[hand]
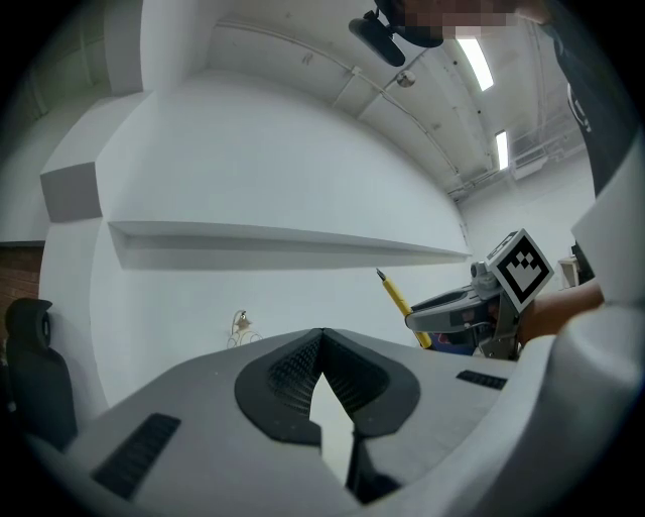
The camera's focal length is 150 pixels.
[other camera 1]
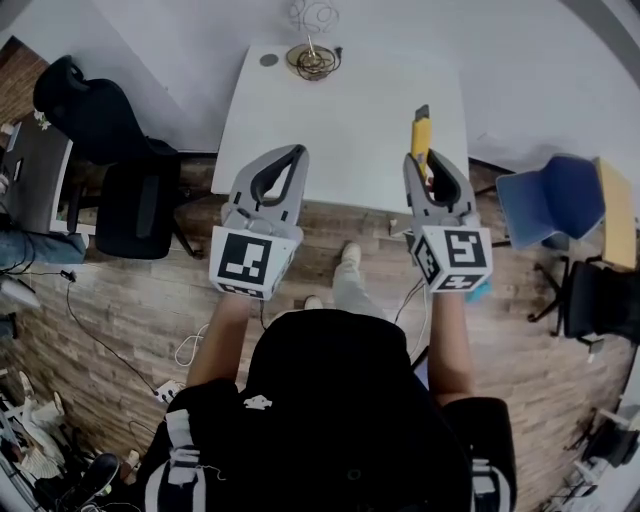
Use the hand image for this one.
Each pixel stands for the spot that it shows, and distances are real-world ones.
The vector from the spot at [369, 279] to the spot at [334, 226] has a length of 46 centimetres.
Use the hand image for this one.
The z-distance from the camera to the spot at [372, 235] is 85 centimetres.
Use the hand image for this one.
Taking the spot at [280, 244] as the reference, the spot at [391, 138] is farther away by 91 centimetres.
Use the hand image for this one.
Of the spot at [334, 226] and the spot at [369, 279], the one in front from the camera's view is the spot at [334, 226].
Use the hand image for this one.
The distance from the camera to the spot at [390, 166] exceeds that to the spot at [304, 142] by 53 centimetres.
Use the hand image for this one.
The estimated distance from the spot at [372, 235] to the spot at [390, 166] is 99 centimetres.
